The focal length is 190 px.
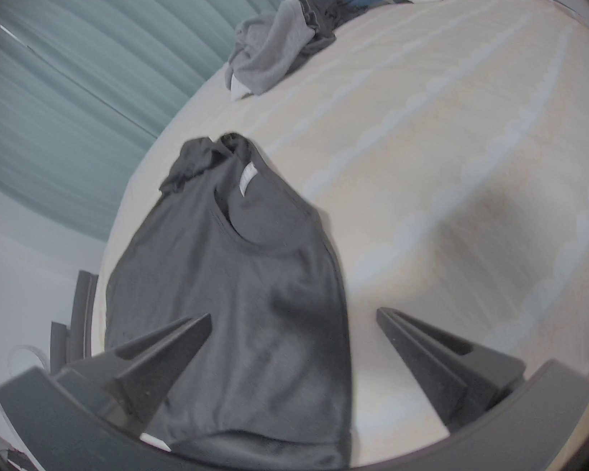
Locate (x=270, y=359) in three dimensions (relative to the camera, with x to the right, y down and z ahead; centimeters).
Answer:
(-1.6, 8.3, 11.2)

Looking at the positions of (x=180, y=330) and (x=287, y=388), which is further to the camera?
(x=287, y=388)

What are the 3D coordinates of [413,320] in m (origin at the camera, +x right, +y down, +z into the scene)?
(0.052, 0.038, 0.071)

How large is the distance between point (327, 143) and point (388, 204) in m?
0.081

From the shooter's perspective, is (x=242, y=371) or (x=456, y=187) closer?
(x=456, y=187)

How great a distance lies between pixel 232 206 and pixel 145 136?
1.641 metres

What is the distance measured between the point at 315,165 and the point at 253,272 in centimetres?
10.1

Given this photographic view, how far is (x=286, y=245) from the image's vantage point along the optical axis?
0.442 ft

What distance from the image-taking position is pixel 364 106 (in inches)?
5.57

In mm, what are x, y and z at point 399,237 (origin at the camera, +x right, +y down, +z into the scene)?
(61, 2, 100)

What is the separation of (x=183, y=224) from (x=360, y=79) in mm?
282

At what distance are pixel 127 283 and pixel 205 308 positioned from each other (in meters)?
0.311

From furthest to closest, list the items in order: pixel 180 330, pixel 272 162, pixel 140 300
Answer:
pixel 140 300
pixel 272 162
pixel 180 330

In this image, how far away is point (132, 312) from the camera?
0.813 ft

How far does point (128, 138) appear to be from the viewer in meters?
1.048

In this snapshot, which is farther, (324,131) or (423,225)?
(324,131)

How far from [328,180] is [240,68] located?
0.874ft

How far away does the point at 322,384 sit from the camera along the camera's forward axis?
0.294 feet

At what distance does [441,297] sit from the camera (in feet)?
0.257

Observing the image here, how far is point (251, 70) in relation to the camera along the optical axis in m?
0.225

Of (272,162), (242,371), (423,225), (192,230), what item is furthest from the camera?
(192,230)

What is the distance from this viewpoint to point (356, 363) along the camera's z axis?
89mm

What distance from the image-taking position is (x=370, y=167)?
12.3cm
